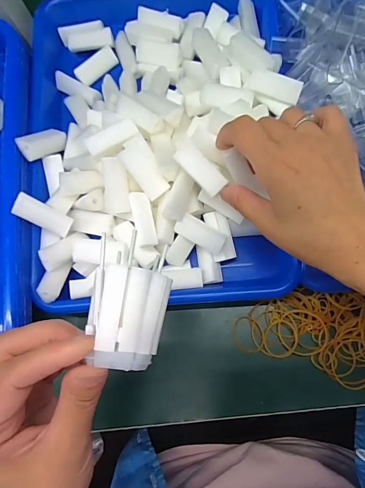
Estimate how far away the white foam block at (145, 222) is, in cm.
28.0
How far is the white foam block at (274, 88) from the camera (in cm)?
29.0
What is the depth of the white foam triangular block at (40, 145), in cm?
30.9
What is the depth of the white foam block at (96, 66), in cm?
34.5
